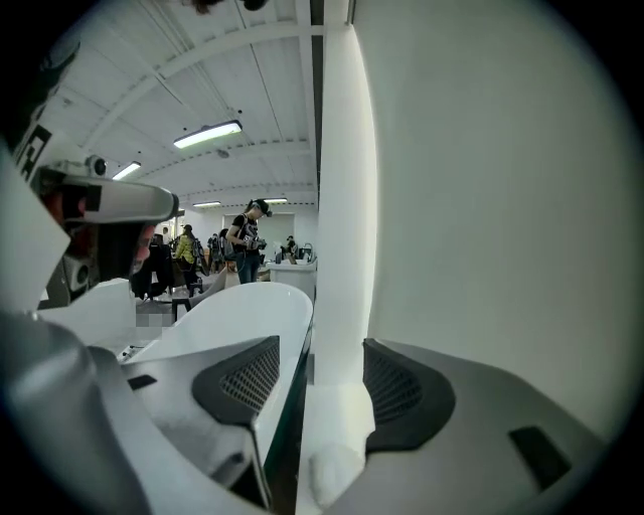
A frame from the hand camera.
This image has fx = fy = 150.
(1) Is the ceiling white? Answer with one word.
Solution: Yes
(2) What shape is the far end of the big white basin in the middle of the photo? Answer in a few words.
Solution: Rounded, like an oval
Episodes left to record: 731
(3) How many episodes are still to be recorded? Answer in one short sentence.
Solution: There are 731 episodes left to record.
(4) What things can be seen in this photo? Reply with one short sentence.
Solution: There are two gripper fingers with black pads, a white tub, a white wall, some people and ceiling lights.
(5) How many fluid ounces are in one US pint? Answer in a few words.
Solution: 16 fluid ounces
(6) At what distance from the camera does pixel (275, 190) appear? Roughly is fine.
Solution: About 3.93 m.
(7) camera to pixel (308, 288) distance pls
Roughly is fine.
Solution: About 1.47 m.
